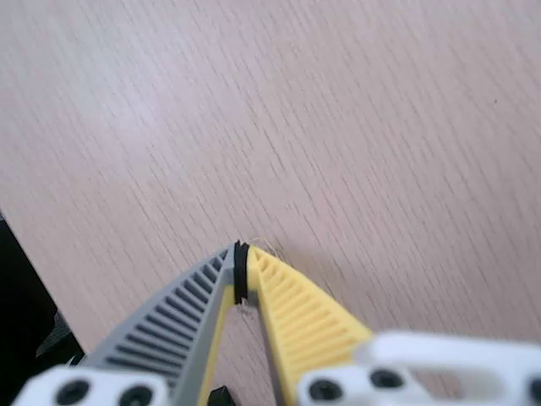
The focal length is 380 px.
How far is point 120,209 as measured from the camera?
0.144m

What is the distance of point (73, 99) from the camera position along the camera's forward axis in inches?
5.48

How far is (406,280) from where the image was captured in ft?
0.446

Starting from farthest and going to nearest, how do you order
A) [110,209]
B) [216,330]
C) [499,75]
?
[110,209]
[499,75]
[216,330]

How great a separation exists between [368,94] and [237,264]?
70 millimetres

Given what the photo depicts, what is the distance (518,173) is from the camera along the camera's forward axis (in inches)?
4.99

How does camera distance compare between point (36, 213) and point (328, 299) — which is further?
point (36, 213)

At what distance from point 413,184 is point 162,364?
96 mm

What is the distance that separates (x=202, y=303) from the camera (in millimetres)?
101

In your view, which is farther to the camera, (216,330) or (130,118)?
(130,118)

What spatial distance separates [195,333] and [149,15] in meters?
0.105

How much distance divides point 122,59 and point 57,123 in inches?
1.33

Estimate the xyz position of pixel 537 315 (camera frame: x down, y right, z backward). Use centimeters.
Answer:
(4.0, 9.6, -13.3)

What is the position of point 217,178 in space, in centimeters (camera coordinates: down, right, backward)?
(-0.7, -1.6, -13.8)

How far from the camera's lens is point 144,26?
13.3cm

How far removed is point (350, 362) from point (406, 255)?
63mm

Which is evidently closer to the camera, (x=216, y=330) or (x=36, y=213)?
(x=216, y=330)

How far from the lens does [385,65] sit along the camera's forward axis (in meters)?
0.126

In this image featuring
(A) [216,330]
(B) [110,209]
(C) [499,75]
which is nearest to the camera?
(A) [216,330]

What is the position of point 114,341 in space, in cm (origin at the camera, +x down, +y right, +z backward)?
(3.1, -3.2, -8.5)

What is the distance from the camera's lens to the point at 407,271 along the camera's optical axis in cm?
13.5

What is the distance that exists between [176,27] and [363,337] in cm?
11.3

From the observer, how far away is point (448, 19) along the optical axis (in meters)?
0.122
